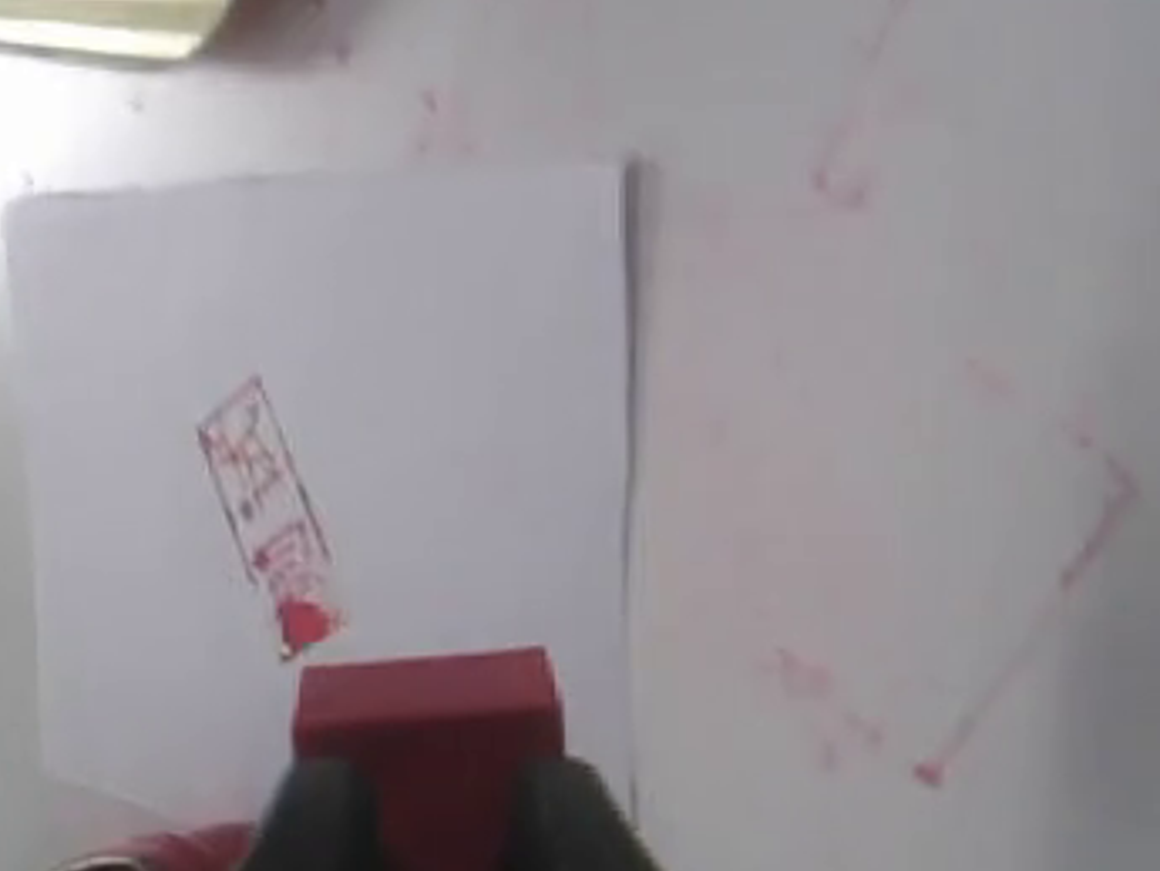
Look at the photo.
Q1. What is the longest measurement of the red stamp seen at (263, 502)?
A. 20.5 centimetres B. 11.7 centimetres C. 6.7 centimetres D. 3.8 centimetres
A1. D

